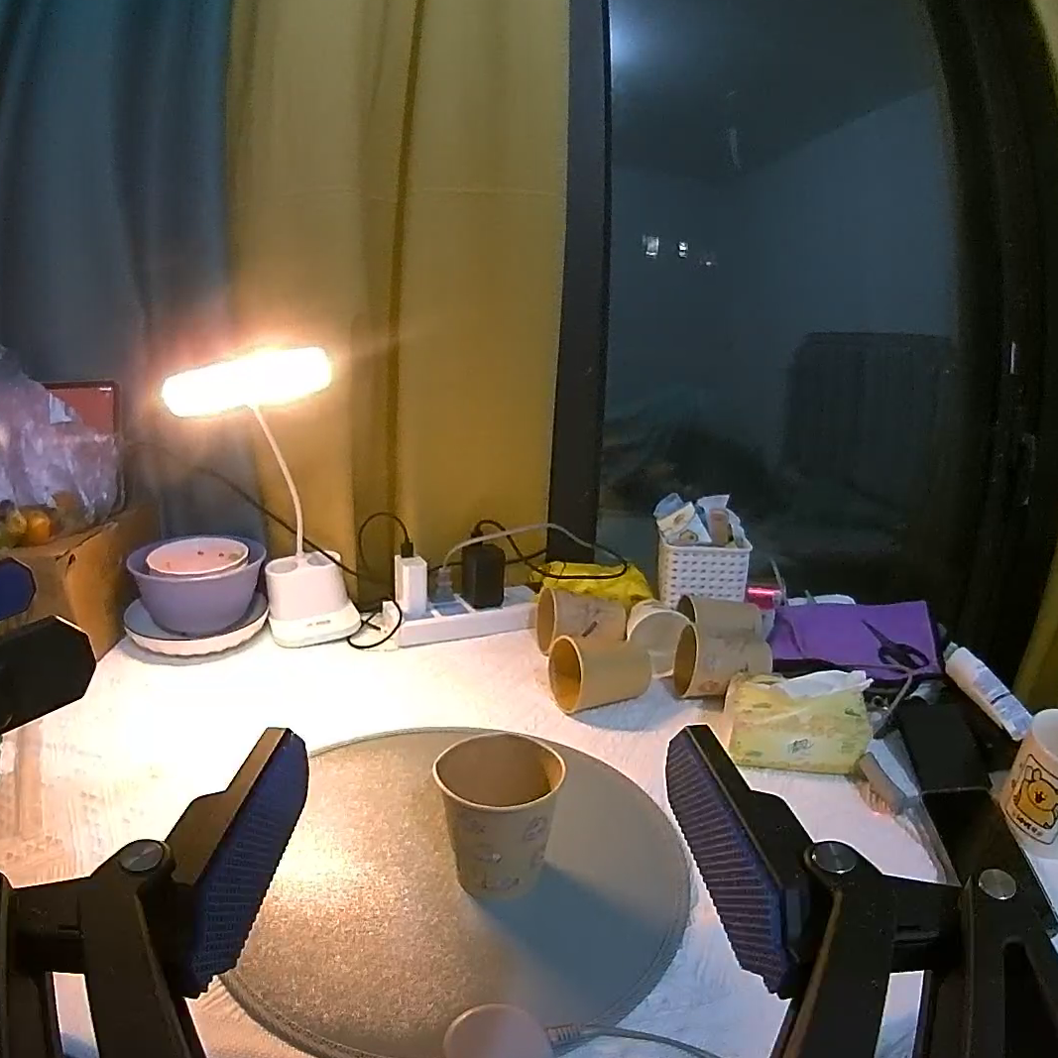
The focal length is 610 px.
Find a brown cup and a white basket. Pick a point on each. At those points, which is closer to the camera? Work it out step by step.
Brown cup: at (591, 671), depth: about 51.6 cm
White basket: at (690, 568), depth: about 64.5 cm
Comparison: 51.6 < 64.5
Closer to the camera: brown cup
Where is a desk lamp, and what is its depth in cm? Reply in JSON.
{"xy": [309, 608], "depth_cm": 68.5}
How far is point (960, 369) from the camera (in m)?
0.88
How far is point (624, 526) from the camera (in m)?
0.81
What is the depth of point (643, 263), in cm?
69.7
